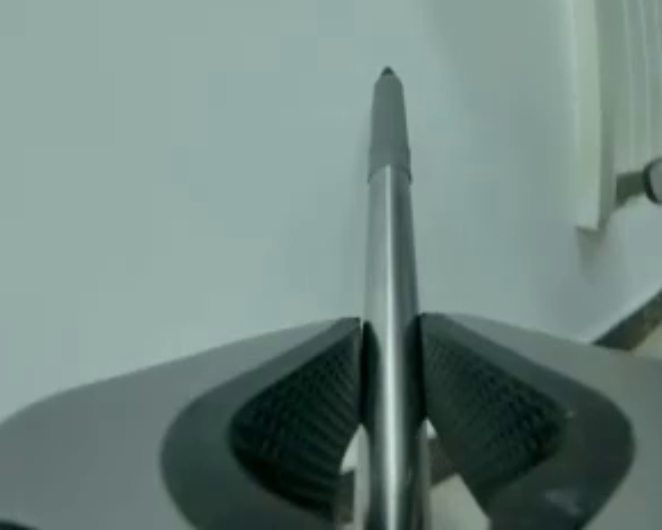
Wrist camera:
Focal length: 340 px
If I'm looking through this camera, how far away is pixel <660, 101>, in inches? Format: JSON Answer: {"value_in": 18.0}
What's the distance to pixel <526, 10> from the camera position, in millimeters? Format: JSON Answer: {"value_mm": 259}
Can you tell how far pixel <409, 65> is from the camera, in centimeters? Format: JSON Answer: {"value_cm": 24.7}
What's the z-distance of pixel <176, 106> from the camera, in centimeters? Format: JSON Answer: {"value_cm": 20.8}
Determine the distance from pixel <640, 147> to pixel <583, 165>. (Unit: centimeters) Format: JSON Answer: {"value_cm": 29.0}
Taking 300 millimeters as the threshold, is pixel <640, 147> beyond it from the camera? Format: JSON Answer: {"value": true}
